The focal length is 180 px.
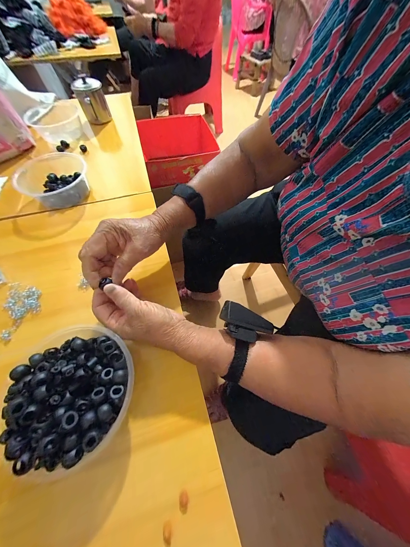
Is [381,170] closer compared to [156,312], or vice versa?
[381,170]

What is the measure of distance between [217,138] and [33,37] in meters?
1.102

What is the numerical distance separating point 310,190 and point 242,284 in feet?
2.218

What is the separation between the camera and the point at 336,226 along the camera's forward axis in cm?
19.6

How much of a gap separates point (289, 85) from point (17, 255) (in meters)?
0.511

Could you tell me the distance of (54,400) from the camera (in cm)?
19.9

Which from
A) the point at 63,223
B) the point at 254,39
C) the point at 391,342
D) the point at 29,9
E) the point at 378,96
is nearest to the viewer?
the point at 378,96

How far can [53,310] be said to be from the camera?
306mm

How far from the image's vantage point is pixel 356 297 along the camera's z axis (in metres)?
0.199

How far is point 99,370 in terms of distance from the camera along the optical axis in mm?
227

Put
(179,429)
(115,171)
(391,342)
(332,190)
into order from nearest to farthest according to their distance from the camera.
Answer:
(391,342) < (332,190) < (179,429) < (115,171)

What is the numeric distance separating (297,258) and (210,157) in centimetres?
71.0

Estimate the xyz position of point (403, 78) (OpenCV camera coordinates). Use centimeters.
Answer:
(13.4, -13.2, 12.4)

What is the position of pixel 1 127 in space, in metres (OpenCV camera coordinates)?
(-0.490, -0.352, 0.441)

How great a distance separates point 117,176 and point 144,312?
750 millimetres

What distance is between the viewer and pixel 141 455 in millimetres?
221

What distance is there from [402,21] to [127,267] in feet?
1.013

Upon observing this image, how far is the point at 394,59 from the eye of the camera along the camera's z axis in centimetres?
12.3

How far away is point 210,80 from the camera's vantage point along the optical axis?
1371mm

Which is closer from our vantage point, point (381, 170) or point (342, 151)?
point (381, 170)

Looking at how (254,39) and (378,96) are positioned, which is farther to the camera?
(254,39)

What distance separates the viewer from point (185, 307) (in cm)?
81.4

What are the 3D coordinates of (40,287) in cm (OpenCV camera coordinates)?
(-29.2, 2.4, 32.5)
